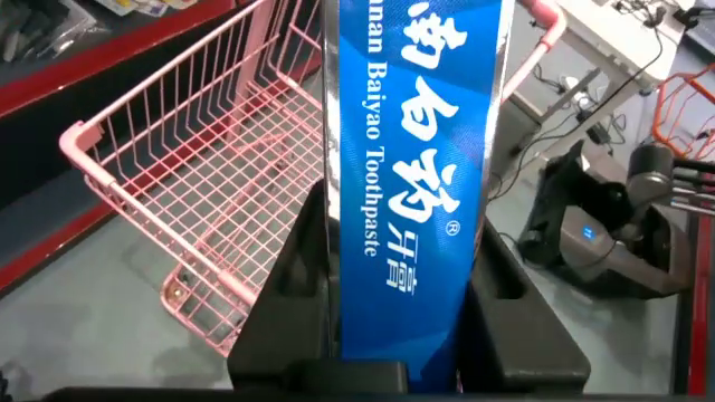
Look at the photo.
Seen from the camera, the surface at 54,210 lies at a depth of 93 cm.
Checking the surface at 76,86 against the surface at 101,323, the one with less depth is the surface at 76,86.
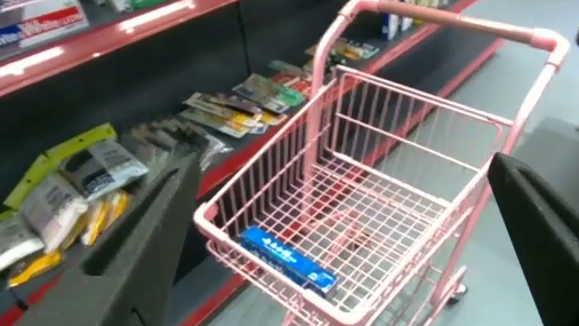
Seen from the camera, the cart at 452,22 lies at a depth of 68 cm.
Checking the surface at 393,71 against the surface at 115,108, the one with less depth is the surface at 115,108.
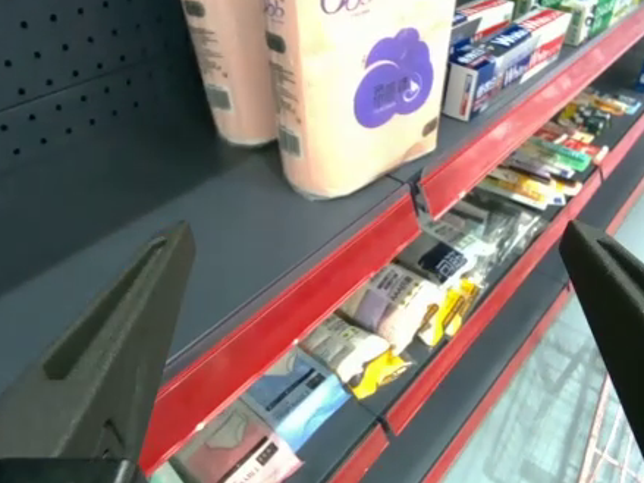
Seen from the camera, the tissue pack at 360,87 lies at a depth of 35 cm.
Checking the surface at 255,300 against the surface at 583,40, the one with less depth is the surface at 255,300.
